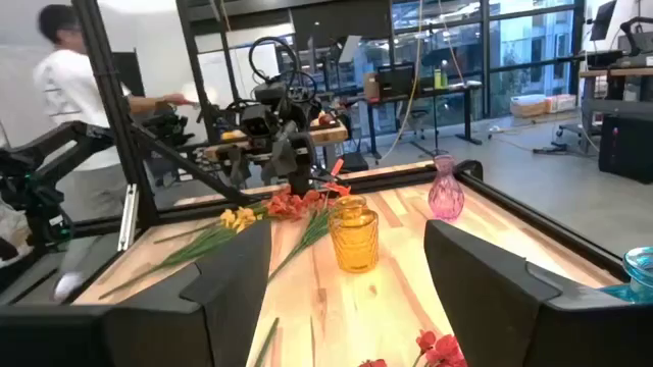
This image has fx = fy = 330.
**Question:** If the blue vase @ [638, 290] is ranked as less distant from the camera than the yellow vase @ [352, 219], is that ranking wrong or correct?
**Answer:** correct

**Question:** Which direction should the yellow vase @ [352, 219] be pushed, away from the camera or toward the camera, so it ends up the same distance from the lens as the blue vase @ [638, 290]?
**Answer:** toward the camera

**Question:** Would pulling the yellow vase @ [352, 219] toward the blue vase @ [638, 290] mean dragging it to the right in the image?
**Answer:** yes

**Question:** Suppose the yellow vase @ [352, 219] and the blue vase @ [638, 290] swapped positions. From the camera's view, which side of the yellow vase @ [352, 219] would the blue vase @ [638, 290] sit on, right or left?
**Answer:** left

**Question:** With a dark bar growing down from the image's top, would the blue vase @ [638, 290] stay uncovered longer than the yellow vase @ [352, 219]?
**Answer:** yes

